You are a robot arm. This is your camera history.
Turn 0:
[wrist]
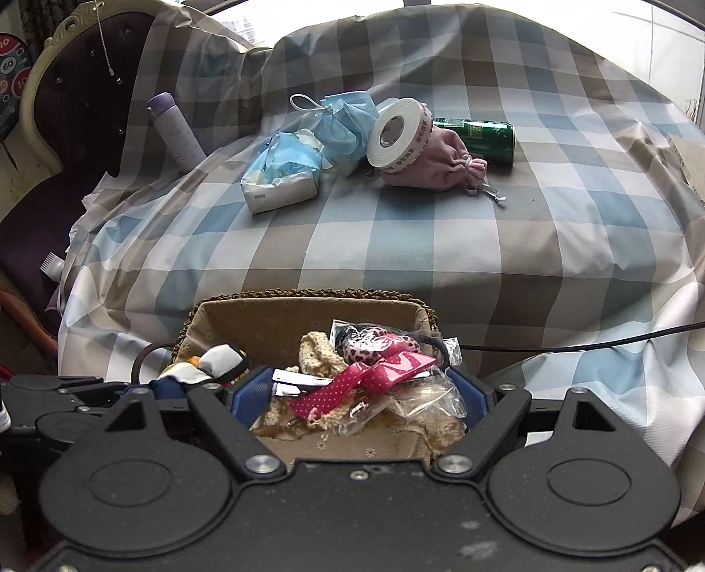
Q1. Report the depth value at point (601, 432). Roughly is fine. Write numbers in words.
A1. Fifty-five millimetres.

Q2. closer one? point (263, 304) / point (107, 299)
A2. Point (263, 304).

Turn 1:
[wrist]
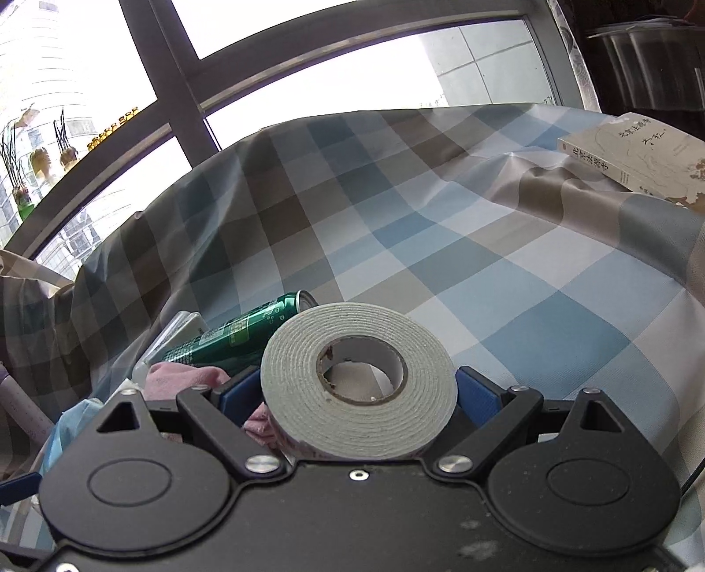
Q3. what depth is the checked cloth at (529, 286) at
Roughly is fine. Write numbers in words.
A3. One hundred ninety-one millimetres.

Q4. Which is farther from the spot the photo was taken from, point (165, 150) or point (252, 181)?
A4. Point (165, 150).

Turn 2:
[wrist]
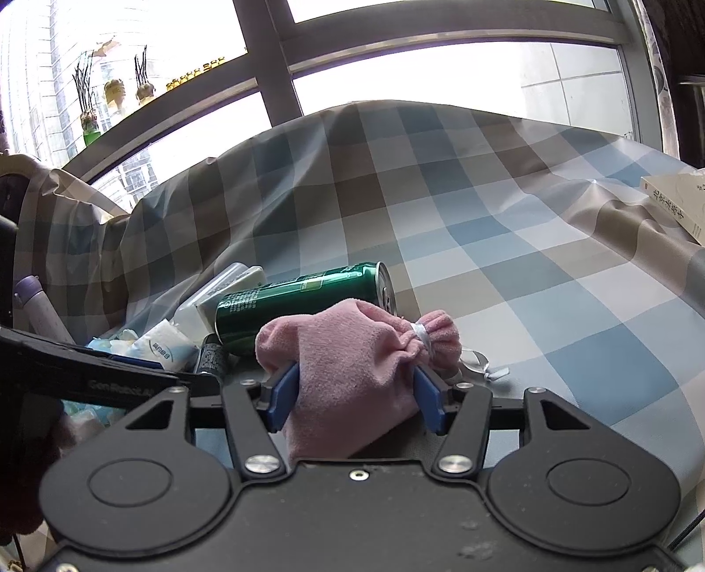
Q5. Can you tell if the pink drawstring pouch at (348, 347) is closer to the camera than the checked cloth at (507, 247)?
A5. Yes.

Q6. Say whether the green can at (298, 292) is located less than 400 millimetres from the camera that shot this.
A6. Yes.

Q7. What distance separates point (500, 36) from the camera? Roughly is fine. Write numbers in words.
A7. Six hundred twenty-six millimetres.

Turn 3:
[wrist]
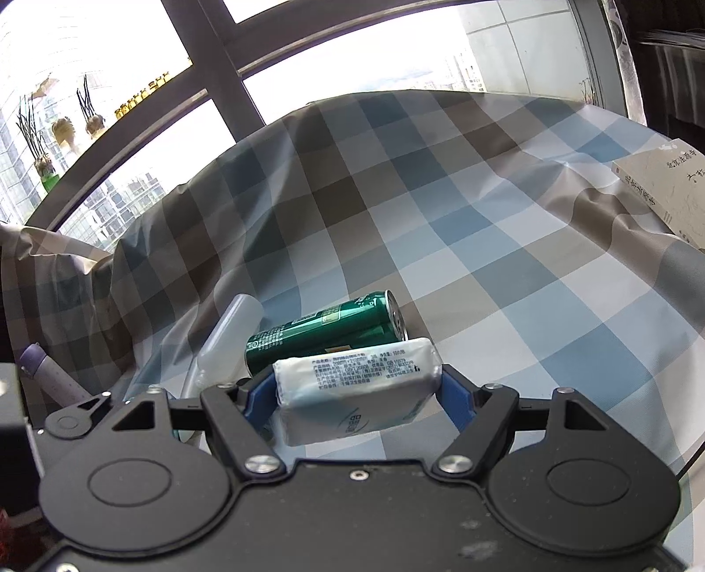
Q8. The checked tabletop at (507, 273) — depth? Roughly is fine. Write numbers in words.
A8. Two hundred eighty-one millimetres.

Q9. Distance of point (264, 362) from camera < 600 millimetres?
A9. Yes.

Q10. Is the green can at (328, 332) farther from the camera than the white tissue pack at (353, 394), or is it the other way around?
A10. The green can.

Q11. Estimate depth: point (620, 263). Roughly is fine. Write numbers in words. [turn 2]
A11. Two hundred six millimetres.

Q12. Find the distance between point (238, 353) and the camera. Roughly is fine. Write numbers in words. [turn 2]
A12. Two hundred fifty-three millimetres.

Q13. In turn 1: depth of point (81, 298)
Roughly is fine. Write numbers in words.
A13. Four hundred thirty-two millimetres.

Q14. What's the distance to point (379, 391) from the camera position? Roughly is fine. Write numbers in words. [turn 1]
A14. One hundred sixty-three millimetres.

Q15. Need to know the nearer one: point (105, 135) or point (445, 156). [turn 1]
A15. Point (445, 156).

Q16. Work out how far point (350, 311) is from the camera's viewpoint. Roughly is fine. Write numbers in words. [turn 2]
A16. One hundred thirty-eight millimetres.

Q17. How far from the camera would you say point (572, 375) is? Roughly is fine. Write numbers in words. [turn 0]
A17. One hundred ninety-eight millimetres.

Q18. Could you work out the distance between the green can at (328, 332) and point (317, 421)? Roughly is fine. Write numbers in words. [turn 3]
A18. One hundred forty-two millimetres.

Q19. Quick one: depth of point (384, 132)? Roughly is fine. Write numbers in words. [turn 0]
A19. Three hundred forty-five millimetres.

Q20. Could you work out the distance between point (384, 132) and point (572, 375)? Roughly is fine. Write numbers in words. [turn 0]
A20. Three hundred ten millimetres.

